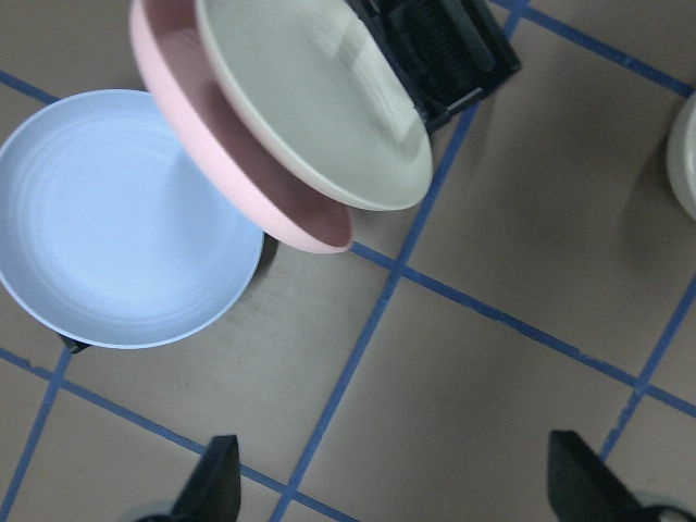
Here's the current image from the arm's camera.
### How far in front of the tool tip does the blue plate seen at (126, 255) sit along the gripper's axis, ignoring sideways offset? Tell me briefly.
Estimated 28.1cm.

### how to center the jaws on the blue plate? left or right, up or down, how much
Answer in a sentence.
Go 20.7cm left and 3.5cm up.

